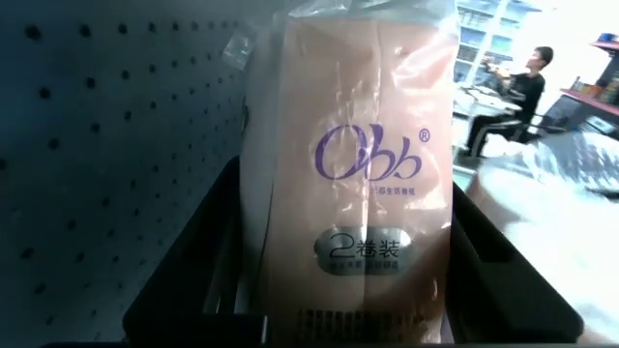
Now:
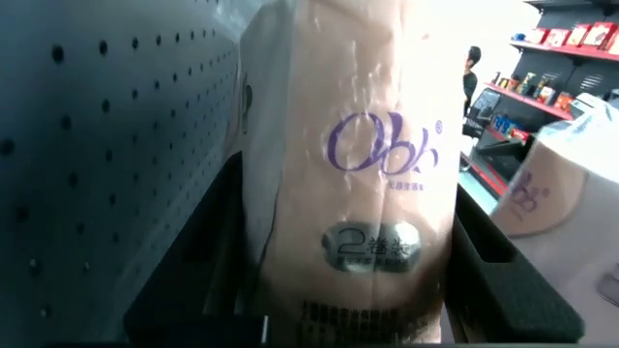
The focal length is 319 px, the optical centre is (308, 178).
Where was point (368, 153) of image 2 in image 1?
moved
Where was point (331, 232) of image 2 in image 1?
moved
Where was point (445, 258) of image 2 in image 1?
on the gripper
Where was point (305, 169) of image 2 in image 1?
moved
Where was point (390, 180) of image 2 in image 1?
moved
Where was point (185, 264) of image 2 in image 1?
on the gripper
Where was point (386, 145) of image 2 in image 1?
moved
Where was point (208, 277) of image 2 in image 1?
on the gripper
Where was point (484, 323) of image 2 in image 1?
on the gripper
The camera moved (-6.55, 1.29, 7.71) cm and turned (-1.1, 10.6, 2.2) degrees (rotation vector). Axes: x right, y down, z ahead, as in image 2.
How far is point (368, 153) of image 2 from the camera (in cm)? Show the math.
Match in image 1: it moved, so can't triangulate
Depth ≈ 8.0 cm
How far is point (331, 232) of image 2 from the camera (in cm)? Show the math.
Match in image 1: it moved, so can't triangulate
Depth ≈ 8.1 cm
